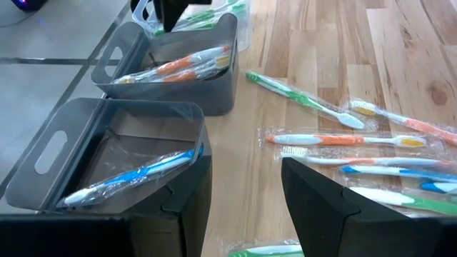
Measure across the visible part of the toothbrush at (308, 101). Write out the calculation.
True span ≈ 19.5 cm
Edges: (246, 72), (363, 127)
Apparent span = √((363 - 246)² + (127 - 72)²) = 129 px
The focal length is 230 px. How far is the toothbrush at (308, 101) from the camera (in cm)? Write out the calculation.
Distance from the camera = focal length × true span / apparent span = 230 × 19.5 / 129 = 34.8 cm
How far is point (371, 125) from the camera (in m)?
0.305
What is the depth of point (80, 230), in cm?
3.4
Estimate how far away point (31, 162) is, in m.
0.266
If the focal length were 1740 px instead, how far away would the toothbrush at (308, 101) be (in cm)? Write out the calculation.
Distance from the camera = focal length × true span / apparent span = 1740 × 19.5 / 129 = 263.0 cm
